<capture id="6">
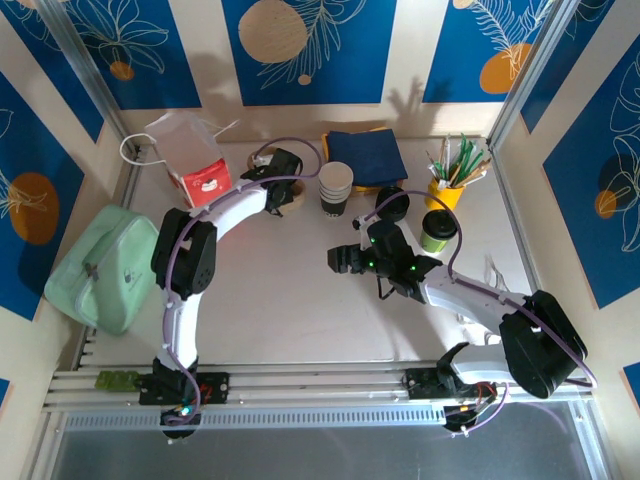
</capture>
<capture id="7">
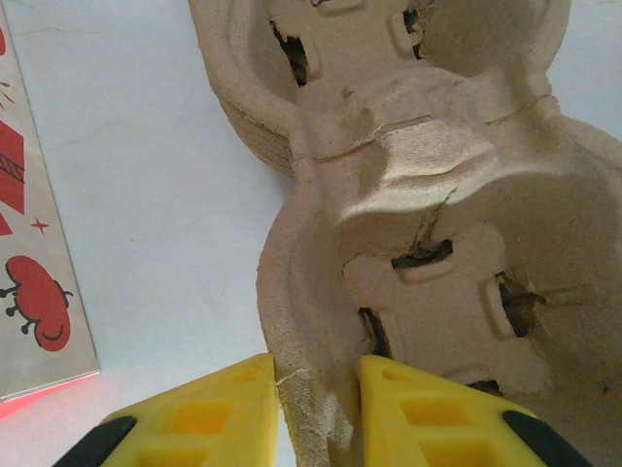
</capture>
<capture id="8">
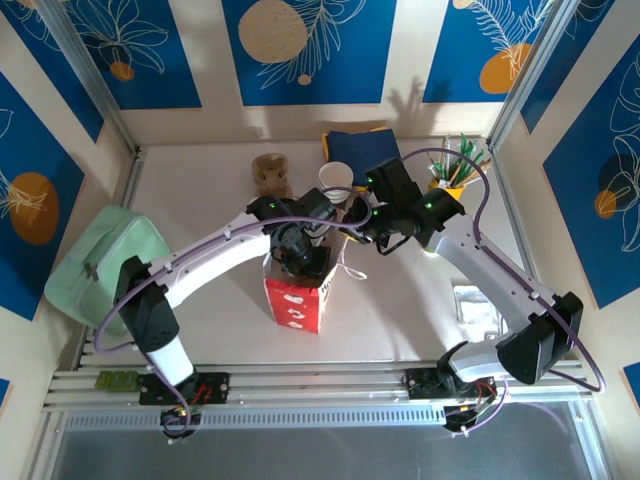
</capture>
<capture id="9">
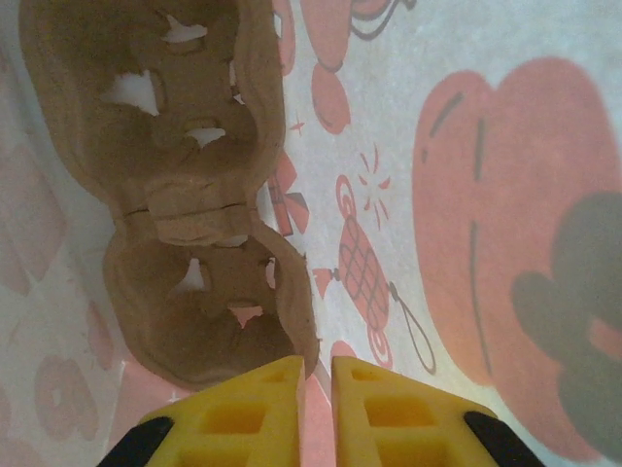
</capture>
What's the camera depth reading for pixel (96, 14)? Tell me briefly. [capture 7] The camera is separated from pixel (96, 14) by 20.0 cm.
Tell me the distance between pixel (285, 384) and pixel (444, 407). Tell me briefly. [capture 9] As the crow flies, pixel (285, 384) to pixel (444, 407) is 3.0 cm.
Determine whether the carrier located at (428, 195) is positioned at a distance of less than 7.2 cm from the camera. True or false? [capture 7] false
